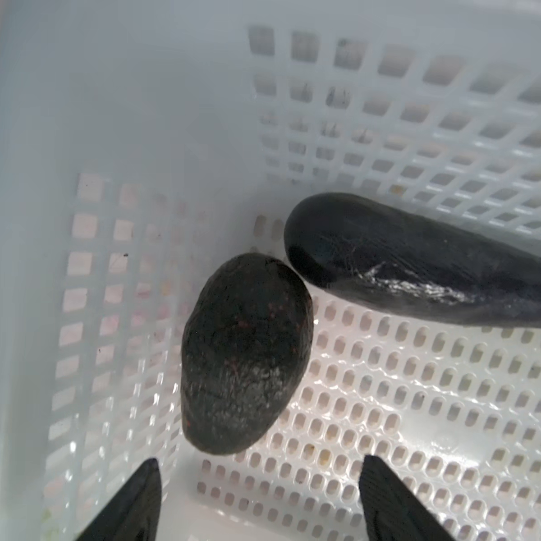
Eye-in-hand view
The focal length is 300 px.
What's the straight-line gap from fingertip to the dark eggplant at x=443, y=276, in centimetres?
9.6 cm
